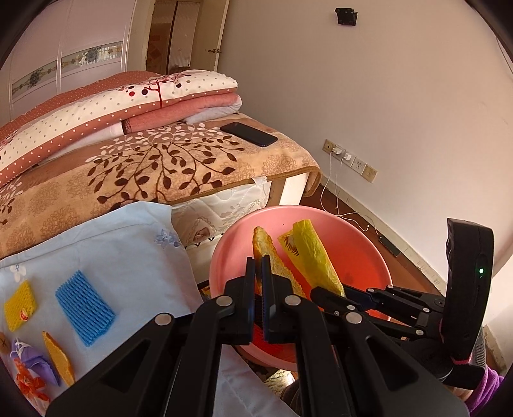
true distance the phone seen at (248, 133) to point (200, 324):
50.4 cm
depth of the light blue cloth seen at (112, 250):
20.7 cm
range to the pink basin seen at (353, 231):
26.4 cm
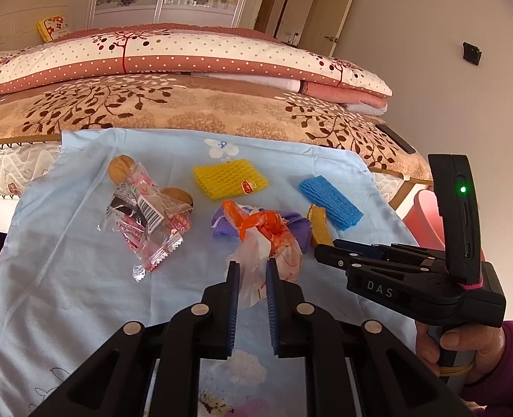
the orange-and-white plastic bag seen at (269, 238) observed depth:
13.8 cm
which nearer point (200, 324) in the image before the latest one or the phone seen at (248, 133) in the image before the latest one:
point (200, 324) in the image before the latest one
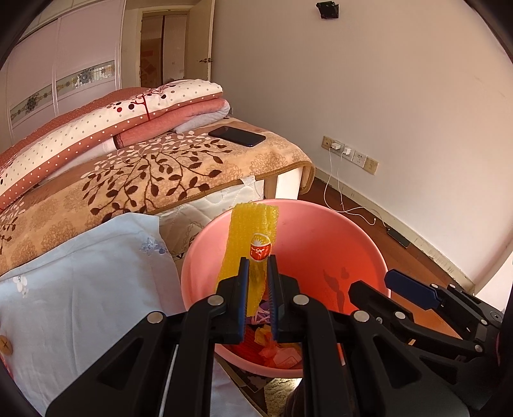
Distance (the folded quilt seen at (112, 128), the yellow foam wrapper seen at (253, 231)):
51.4 cm
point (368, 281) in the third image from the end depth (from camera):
23.4 cm
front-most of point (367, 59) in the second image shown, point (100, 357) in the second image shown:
point (100, 357) in the second image shown
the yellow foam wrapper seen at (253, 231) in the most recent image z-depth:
13.5 cm
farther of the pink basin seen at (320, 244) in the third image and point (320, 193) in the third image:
point (320, 193) in the third image
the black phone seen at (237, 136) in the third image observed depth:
50.3 cm
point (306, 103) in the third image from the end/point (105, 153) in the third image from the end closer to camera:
point (105, 153) in the third image from the end
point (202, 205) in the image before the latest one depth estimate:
22.9 cm
